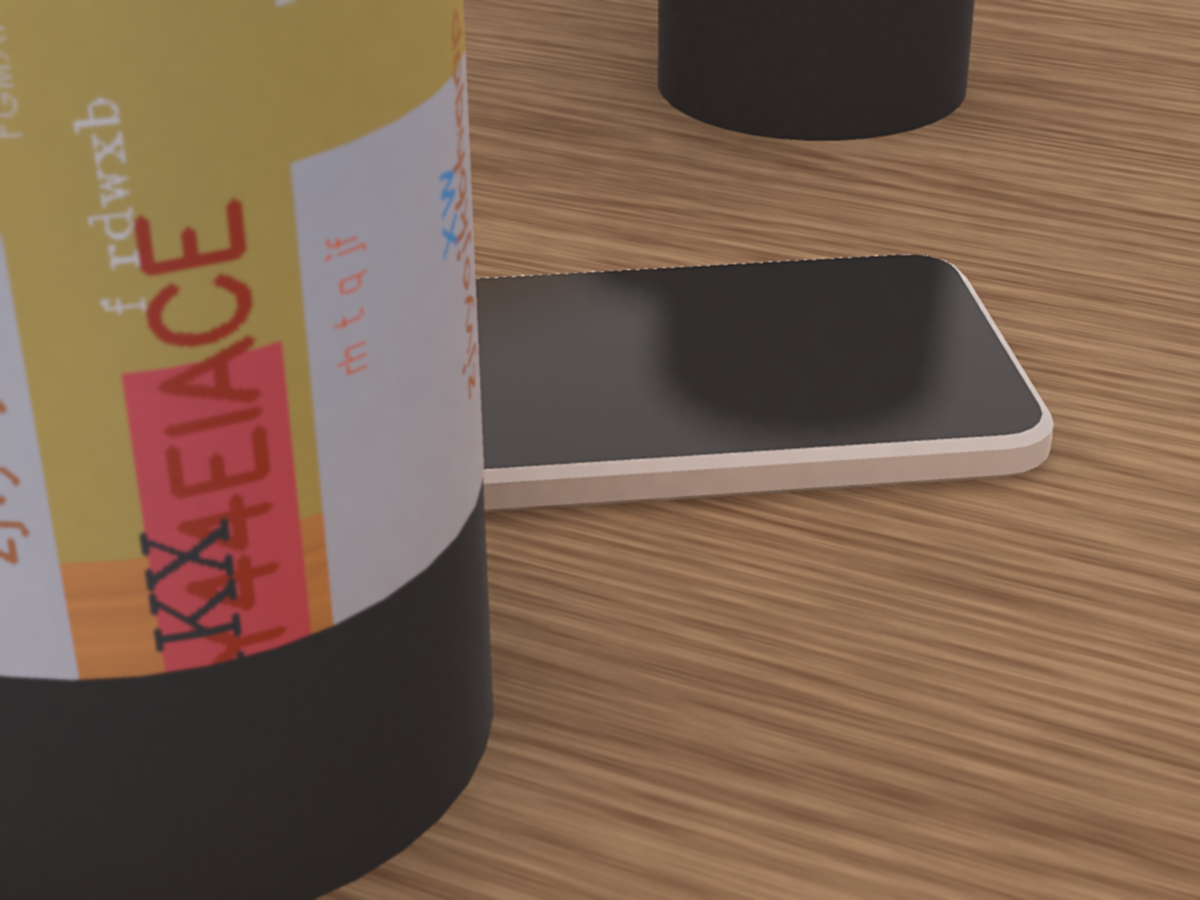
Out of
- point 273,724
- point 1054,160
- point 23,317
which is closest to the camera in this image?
point 23,317

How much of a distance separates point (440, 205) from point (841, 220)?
0.213 meters

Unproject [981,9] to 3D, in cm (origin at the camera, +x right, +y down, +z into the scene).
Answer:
(10.4, -12.0, 54.8)

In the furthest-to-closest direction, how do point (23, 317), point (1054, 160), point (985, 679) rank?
point (1054, 160), point (985, 679), point (23, 317)

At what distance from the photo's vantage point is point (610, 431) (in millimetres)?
337

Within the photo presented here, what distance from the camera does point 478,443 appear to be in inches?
10.19

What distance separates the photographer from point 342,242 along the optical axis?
215 mm

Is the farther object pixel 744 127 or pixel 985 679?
pixel 744 127

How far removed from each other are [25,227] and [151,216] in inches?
0.48

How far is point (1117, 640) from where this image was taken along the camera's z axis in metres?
0.300

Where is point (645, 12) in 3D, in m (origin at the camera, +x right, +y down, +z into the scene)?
(0.012, -0.119, 0.548)

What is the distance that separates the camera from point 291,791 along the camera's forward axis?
244 mm

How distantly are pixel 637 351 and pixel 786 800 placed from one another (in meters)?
0.114

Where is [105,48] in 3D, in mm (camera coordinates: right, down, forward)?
(-47, -38, 192)

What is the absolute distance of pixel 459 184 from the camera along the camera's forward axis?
0.772 ft

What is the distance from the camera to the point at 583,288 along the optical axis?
1.259 ft

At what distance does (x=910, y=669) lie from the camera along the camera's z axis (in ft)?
0.964

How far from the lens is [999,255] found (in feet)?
1.358

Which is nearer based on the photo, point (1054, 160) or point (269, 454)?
point (269, 454)

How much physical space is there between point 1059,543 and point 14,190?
18.5 cm

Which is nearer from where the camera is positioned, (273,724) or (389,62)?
(389,62)

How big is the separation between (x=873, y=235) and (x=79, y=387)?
24.5 cm

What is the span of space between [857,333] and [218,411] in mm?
177
